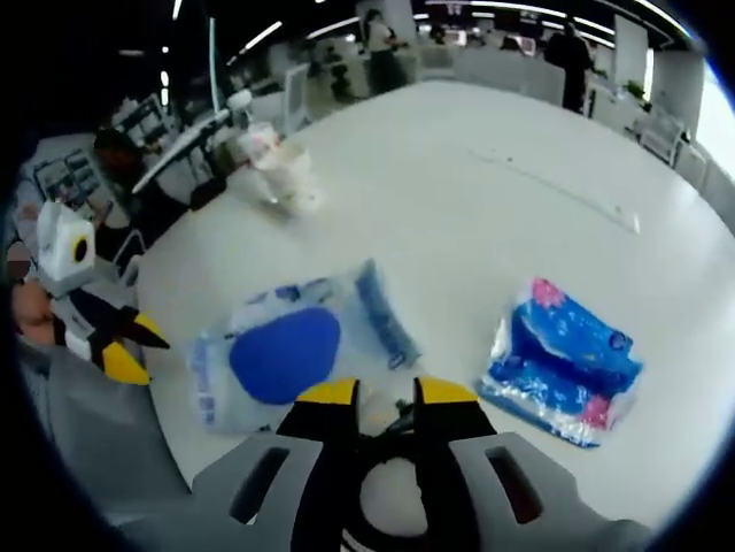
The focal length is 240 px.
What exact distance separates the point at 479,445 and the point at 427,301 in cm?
14.9

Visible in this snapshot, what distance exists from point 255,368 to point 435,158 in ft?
1.157

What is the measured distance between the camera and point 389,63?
2.413 metres

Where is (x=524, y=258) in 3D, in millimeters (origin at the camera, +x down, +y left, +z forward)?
(-11, -139, 204)

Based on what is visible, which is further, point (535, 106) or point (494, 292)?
point (535, 106)

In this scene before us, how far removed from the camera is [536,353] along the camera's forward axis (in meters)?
0.136

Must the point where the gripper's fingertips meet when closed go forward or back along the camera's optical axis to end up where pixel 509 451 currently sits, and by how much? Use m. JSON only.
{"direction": "back", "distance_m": 0.083}

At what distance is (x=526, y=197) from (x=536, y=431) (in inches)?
10.15

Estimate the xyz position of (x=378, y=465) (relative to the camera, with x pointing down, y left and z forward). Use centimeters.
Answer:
(13.1, 0.0, 12.5)

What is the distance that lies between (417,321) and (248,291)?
179mm

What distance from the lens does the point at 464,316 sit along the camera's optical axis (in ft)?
0.597

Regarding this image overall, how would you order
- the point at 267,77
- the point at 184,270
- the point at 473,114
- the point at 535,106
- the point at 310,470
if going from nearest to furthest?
the point at 310,470, the point at 184,270, the point at 473,114, the point at 535,106, the point at 267,77

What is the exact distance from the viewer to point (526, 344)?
14.0cm

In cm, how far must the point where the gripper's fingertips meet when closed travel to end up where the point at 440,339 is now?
5.9

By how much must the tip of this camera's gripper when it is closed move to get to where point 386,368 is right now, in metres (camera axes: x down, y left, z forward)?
(0.011, 0.006, 0.026)

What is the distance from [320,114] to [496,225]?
3.803 metres

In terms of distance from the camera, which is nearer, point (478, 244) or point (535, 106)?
point (478, 244)

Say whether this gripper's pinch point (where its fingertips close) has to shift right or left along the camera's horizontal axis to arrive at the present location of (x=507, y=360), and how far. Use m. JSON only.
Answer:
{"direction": "right", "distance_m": 0.079}

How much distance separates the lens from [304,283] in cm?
22.4

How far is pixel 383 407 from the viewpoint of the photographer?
0.151 meters

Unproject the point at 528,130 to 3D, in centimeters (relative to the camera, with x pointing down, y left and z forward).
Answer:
(-29.3, -31.6, 38.2)

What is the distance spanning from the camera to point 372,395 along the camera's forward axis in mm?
157

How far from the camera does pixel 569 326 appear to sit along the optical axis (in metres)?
0.149

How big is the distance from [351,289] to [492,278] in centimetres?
12.2

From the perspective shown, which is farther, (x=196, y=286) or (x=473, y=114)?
(x=473, y=114)

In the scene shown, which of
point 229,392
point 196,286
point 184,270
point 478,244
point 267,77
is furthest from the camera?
point 267,77

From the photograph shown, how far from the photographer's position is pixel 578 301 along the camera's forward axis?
16.4cm
